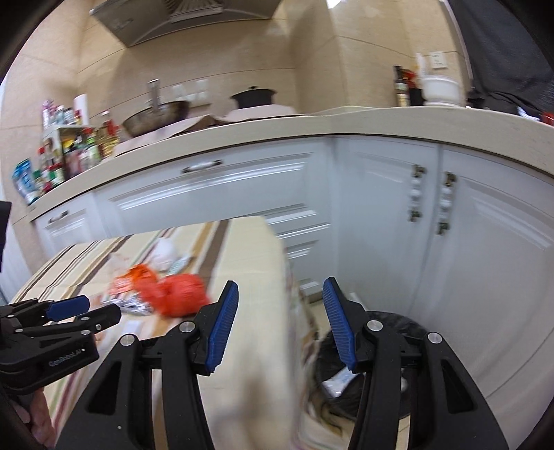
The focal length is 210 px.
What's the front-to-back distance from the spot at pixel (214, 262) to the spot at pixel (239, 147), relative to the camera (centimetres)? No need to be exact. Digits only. 25
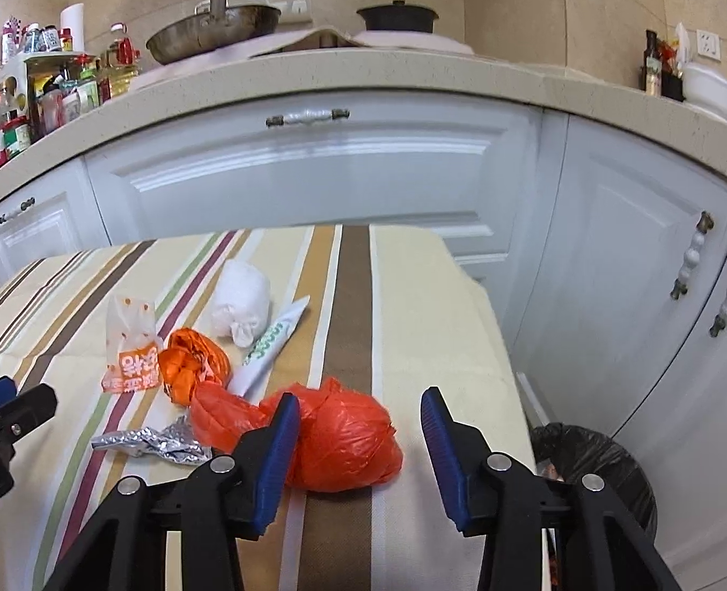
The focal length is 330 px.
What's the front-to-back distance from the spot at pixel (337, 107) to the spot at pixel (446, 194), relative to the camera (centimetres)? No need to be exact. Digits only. 12
